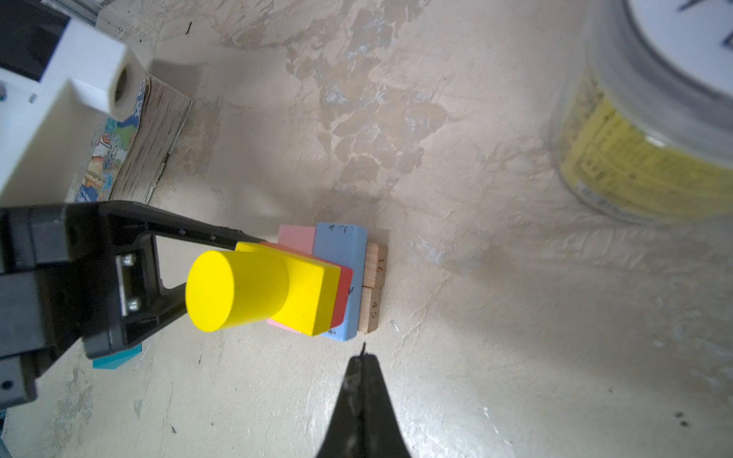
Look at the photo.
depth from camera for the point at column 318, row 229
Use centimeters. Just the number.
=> 16.2
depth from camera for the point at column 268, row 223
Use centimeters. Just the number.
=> 22.1
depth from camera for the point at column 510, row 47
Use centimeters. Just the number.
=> 15.4
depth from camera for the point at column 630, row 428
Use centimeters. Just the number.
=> 11.6
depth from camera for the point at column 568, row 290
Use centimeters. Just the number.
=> 13.0
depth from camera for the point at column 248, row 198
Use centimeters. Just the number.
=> 23.5
